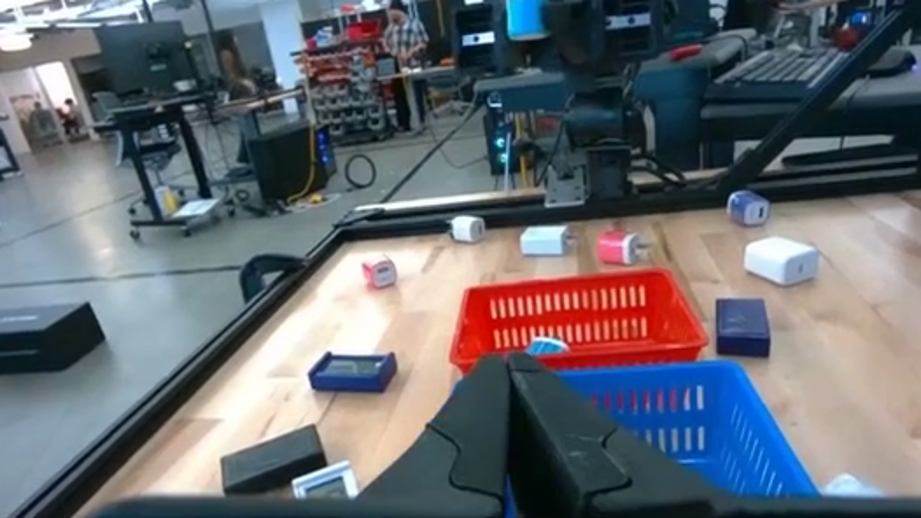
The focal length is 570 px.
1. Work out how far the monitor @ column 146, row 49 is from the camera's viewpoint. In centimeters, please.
Around 341.6 cm.
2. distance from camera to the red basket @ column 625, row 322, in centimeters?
Maybe 43.5 cm.
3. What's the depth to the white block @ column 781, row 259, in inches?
Approximately 18.9 in.
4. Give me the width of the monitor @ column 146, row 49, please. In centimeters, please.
About 48.7 cm across.
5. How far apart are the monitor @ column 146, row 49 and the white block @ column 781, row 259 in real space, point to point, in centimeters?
Best guess: 388.4 cm.
